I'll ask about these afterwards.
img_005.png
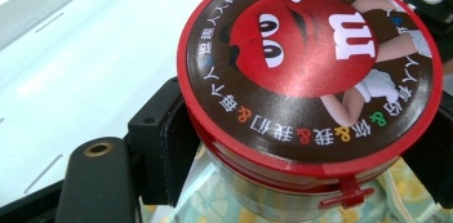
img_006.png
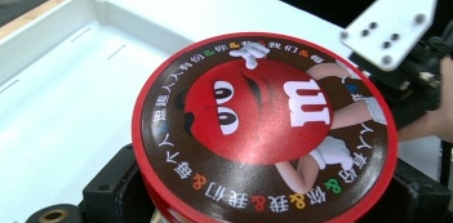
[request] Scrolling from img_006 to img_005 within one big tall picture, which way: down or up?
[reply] down
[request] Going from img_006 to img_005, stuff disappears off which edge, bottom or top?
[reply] top
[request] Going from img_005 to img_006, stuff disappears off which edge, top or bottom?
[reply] bottom
